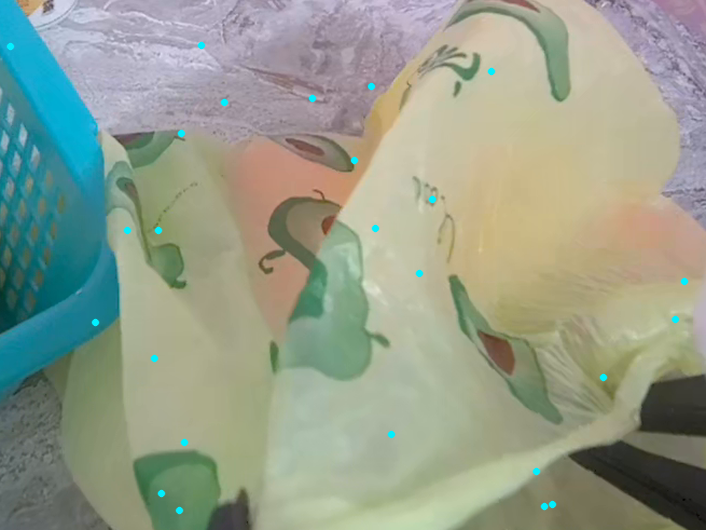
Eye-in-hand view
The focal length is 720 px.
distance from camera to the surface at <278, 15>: 17.8 in.
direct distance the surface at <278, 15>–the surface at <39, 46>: 8.9 in.
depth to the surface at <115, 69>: 15.3 in.
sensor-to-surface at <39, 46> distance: 9.8 in.
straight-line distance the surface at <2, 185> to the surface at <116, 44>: 6.2 in.
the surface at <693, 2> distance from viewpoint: 25.0 in.
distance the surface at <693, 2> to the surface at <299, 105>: 15.9 in.
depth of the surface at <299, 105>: 16.5 in.
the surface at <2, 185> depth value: 10.6 in.
